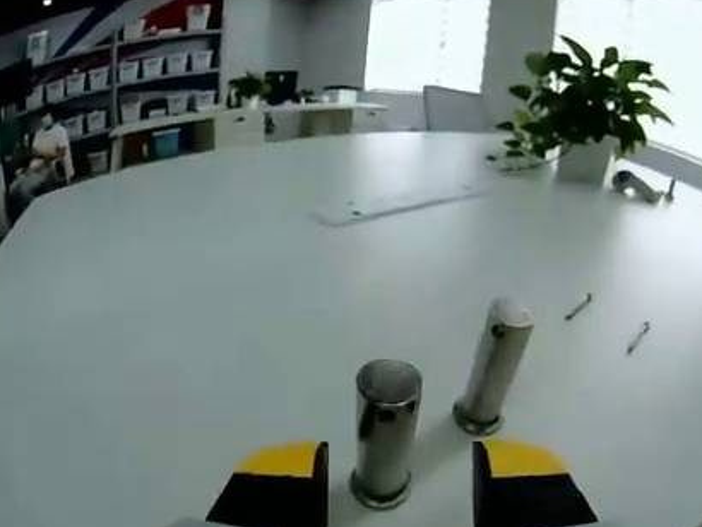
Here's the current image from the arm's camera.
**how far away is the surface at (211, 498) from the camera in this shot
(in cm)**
12.0 centimetres

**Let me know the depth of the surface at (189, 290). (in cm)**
26.4 centimetres

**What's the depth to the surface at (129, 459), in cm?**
13.0 centimetres

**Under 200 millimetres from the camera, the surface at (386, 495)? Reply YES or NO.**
YES

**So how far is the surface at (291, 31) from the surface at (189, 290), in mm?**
5599 millimetres

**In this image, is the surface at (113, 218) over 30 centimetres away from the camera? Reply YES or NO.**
YES

